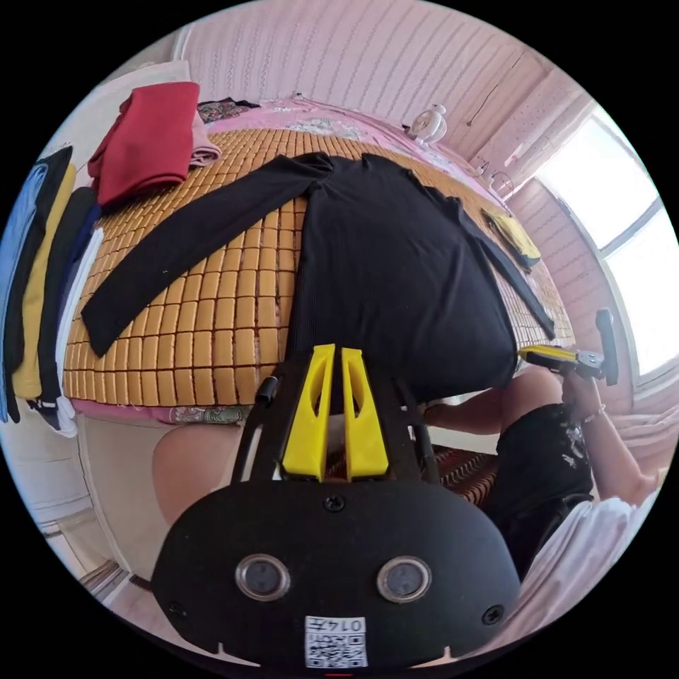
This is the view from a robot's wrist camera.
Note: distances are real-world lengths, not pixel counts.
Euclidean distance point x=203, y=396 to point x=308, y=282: 19 centimeters
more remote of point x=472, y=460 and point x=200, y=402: point x=472, y=460
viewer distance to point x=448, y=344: 30 centimeters
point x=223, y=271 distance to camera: 23 centimeters
